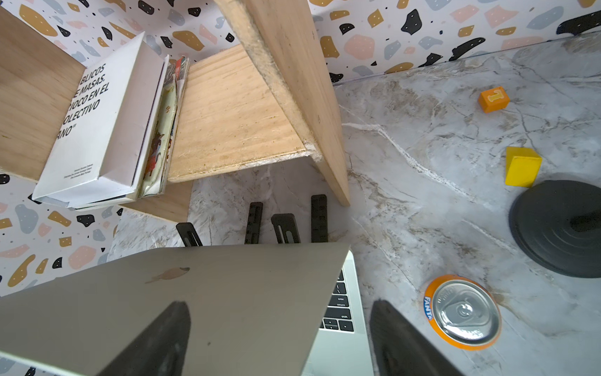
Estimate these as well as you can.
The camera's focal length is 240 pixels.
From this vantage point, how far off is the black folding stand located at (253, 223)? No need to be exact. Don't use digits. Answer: nineteen inches
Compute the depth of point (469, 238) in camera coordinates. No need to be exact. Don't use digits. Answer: fourteen inches
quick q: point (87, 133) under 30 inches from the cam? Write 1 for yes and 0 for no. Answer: 1
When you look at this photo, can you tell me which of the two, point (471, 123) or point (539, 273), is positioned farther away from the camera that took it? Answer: point (471, 123)
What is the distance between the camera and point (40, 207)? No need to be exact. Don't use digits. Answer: twenty-one inches
